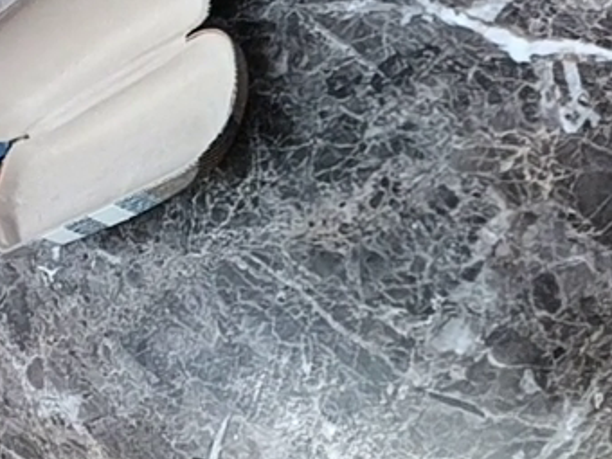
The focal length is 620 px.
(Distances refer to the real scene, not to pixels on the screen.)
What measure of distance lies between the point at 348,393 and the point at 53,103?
6.97 inches

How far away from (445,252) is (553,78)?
5.8 cm

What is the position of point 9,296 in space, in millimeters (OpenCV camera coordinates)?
(-155, 36, 298)

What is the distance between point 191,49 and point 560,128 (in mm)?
133

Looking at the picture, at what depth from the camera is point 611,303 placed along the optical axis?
0.144 meters

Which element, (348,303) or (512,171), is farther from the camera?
(348,303)

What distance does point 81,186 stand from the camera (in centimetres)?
26.2

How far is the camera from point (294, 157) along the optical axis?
0.202 metres

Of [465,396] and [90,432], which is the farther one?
[90,432]

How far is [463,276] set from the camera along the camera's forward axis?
167 millimetres

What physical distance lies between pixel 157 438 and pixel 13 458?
124 millimetres

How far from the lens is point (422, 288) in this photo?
0.174 metres

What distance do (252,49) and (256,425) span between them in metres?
0.132

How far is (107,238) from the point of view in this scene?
25.4cm

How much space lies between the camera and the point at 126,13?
205 mm

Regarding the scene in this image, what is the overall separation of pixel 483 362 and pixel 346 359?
0.043 m

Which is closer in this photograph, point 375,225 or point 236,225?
point 375,225

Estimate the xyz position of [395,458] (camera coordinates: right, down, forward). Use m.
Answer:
(0.025, 0.068, 0.174)

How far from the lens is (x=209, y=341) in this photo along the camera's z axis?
0.712ft

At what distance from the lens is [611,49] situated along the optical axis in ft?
0.482

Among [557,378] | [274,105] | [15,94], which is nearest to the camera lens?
[557,378]

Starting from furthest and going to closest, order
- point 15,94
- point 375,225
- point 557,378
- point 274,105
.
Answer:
point 15,94 > point 274,105 > point 375,225 > point 557,378

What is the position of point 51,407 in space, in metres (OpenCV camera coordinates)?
(-0.122, 0.085, 0.271)
